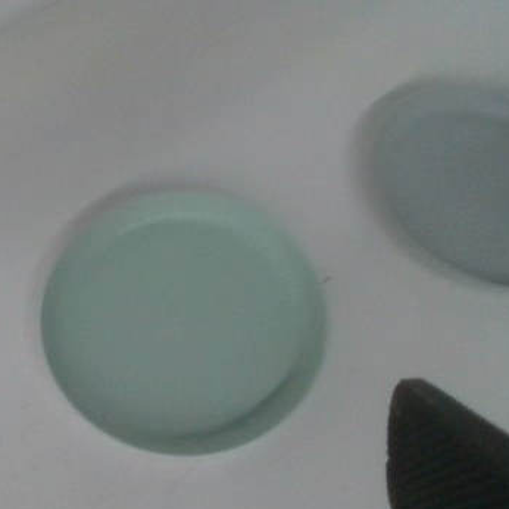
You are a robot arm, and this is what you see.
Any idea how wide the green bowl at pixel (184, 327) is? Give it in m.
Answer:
0.189 m
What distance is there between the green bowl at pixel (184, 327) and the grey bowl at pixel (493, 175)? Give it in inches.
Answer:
10.9 in
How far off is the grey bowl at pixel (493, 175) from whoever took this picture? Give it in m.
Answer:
0.523 m
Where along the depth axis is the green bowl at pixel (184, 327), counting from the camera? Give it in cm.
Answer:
44.8 cm
